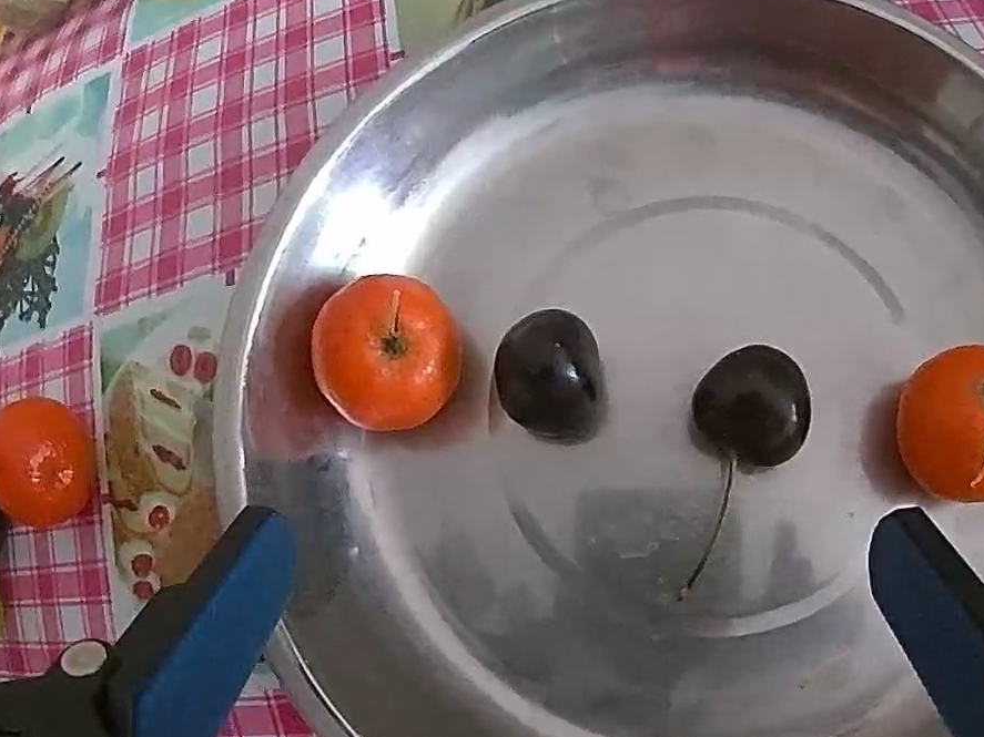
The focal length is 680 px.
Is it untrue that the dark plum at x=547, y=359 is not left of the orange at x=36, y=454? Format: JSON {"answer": "no"}
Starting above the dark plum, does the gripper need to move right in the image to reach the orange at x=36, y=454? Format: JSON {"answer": "no"}
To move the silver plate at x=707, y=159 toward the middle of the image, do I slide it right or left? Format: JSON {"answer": "left"}
